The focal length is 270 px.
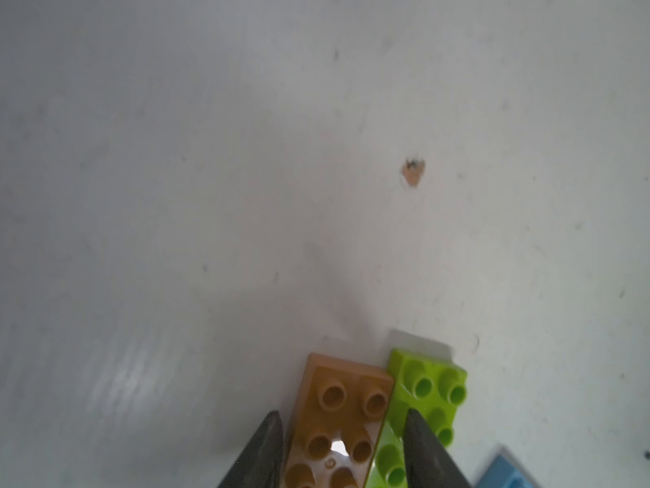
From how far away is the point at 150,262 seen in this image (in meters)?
0.083

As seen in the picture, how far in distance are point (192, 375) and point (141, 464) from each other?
0.031 m

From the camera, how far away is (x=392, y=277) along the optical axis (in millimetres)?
105

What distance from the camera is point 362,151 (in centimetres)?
10.1

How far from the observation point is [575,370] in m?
0.137

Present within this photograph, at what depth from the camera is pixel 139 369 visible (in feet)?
0.275

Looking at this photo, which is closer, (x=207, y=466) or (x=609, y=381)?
(x=207, y=466)

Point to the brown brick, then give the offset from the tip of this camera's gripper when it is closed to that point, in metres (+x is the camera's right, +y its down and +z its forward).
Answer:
[338,405], offset (0.004, -0.003, -0.001)

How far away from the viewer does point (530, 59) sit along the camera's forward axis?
119mm

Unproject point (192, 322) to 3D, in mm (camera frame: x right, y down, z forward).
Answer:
(-43, 24, 87)

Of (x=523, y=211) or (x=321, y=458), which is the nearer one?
(x=321, y=458)

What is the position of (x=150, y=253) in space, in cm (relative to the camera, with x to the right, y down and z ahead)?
(-5.3, 0.3, 8.3)

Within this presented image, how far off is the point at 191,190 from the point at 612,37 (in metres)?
0.197

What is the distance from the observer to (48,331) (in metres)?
0.077

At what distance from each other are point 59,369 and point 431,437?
0.109 metres

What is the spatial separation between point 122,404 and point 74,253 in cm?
4.5

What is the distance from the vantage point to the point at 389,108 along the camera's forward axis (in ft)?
0.338

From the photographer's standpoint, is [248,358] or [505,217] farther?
[505,217]
